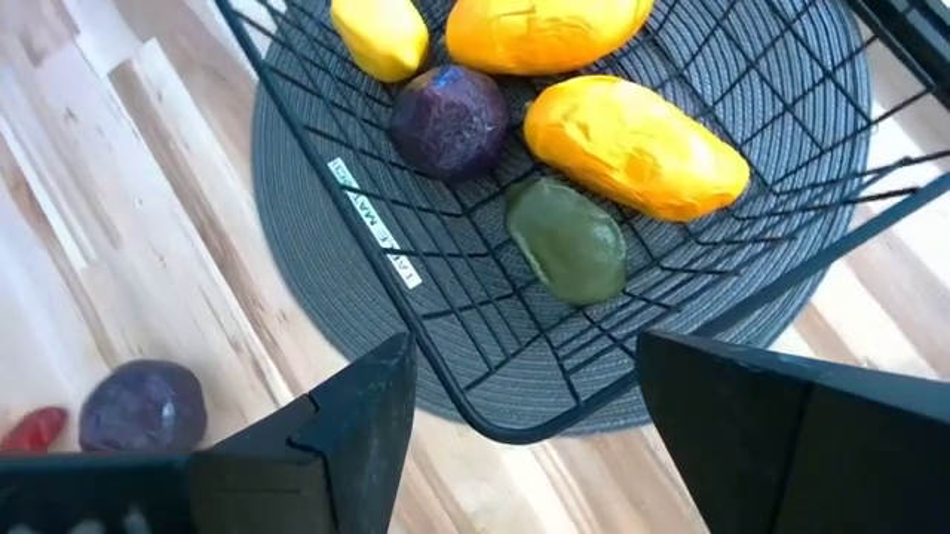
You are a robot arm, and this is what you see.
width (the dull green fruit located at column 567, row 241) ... 4.7 cm.
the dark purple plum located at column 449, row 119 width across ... 6.2 cm.
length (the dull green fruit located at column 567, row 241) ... 7.6 cm.
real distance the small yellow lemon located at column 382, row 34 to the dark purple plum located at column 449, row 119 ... 7.1 cm.
